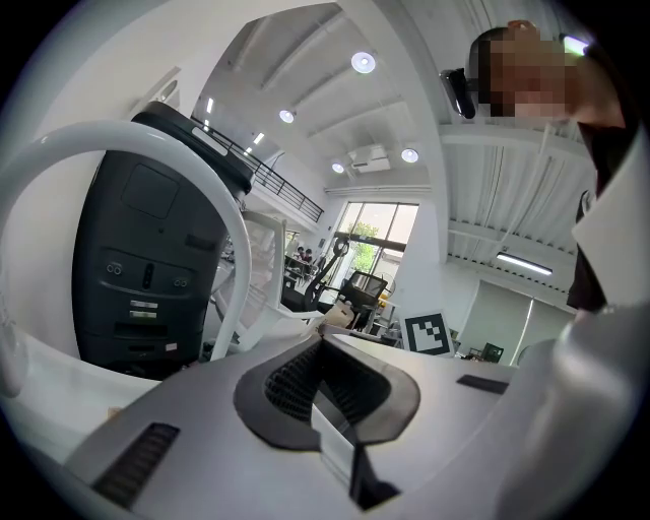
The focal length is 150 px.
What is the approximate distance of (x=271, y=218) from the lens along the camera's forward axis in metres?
0.50

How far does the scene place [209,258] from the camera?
0.51 meters

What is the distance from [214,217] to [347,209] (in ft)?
20.04

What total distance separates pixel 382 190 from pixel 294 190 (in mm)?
3309

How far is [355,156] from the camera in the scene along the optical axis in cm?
445.2

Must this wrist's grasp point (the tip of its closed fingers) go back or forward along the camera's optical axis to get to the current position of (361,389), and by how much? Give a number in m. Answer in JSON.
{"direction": "back", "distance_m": 0.043}

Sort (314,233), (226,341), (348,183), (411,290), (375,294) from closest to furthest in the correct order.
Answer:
(226,341) < (375,294) < (411,290) < (348,183) < (314,233)

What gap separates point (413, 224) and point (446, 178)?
3.13 meters

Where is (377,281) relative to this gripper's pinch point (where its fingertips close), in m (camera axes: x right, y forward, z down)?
(0.650, 1.668, 0.205)

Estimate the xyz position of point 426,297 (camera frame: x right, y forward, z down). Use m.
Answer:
(2.742, 3.567, 0.973)

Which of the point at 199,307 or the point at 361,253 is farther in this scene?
the point at 361,253

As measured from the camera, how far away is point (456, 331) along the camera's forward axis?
112.36 inches

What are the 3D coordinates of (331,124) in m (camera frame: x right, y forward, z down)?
(0.285, 3.890, -4.287)

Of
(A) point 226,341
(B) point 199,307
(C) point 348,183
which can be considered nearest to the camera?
(A) point 226,341

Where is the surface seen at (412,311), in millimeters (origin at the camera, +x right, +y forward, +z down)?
(2424, 3670, 1369)

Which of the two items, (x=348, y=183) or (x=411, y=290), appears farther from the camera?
(x=348, y=183)

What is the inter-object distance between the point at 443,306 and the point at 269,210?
646.4cm

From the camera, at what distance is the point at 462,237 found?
250.7 cm

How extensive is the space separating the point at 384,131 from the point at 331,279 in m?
5.06

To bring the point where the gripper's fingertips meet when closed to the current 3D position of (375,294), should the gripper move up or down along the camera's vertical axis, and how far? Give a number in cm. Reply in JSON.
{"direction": "down", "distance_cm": 33.1}

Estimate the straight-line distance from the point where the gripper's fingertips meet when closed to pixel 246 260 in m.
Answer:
0.09

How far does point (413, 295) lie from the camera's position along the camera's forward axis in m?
3.78

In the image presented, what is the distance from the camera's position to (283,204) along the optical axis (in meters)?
5.41

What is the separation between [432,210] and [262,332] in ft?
17.07

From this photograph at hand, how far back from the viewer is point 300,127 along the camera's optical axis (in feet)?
14.14

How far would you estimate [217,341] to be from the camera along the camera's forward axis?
13.3cm

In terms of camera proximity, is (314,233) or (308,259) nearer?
(308,259)
